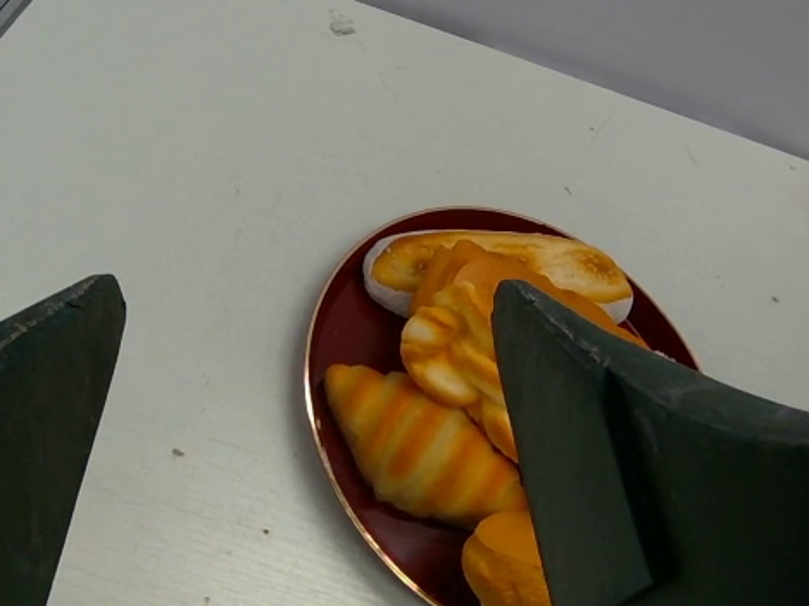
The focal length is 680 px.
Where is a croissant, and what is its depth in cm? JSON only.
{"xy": [411, 444], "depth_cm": 38.5}
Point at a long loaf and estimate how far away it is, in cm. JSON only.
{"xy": [570, 263], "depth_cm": 49.7}
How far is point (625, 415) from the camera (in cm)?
8.6
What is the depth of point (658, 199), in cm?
63.8
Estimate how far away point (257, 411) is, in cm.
42.5
